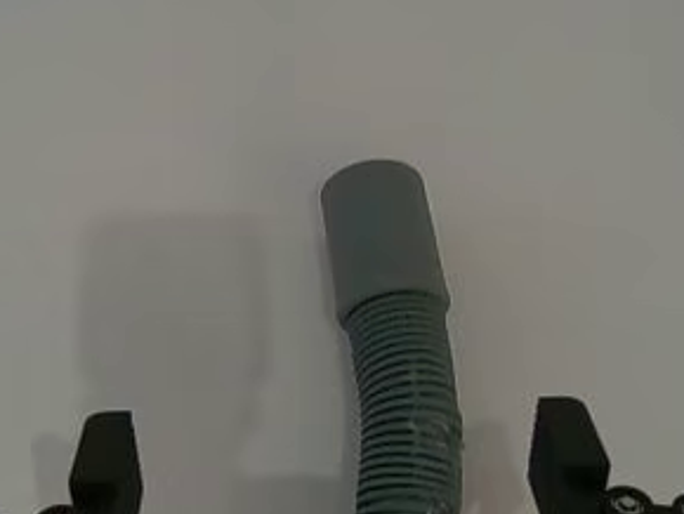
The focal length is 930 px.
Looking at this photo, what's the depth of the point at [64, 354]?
232 millimeters
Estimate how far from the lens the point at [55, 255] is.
247 millimeters
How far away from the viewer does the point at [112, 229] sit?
252 millimeters
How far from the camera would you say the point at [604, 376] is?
227 millimeters
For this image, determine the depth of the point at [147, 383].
228 millimeters
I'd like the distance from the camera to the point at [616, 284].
240 millimeters
